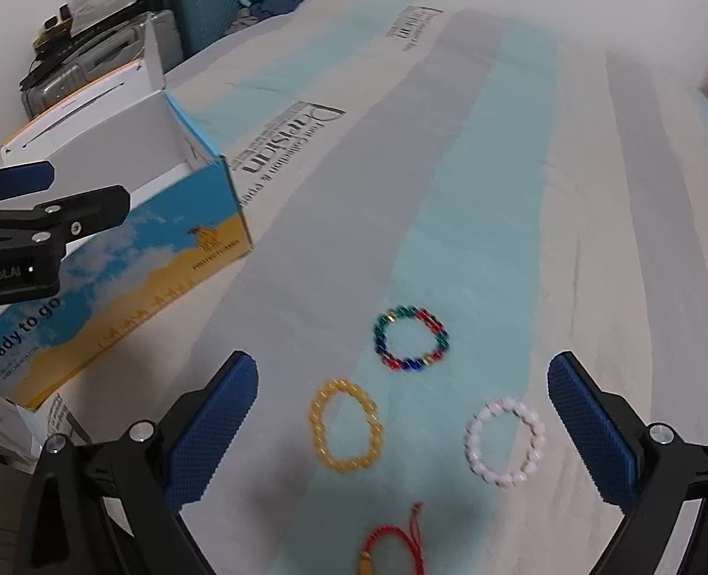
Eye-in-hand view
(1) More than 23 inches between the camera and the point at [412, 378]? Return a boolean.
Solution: False
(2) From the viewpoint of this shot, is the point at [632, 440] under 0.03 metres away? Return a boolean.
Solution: False
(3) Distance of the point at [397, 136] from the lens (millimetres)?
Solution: 492 millimetres
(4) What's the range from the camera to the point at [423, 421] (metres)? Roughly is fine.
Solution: 0.28 metres
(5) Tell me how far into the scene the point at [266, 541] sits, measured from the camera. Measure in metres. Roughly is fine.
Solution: 0.23 metres
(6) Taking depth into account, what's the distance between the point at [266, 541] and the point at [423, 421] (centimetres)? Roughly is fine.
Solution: 17 centimetres
